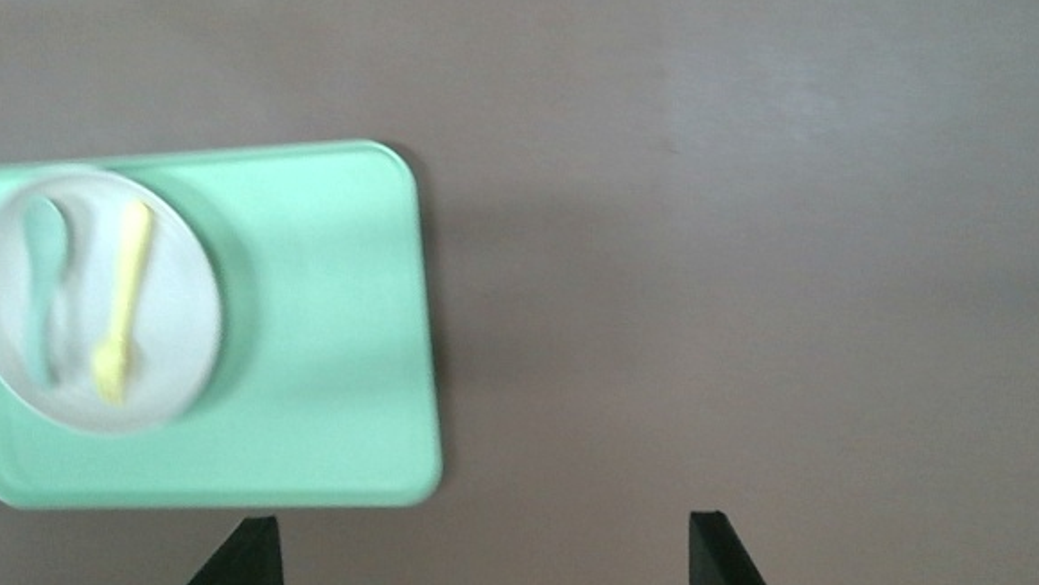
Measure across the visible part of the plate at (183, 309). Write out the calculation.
Actual span ~ 19.4 cm
Edge pixels: (91, 171), (91, 431)
Apparent span = 431 - 171 = 260 px
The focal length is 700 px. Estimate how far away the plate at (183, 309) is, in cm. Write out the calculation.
Depth = focal length * actual span / apparent span = 700 * 19.4 / 260 = 52.2 cm
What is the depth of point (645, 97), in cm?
45.7
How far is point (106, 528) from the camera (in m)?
0.55
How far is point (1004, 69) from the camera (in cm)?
42.9
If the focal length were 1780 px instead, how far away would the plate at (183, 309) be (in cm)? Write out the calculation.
Depth = focal length * actual span / apparent span = 1780 * 19.4 / 260 = 132.8 cm
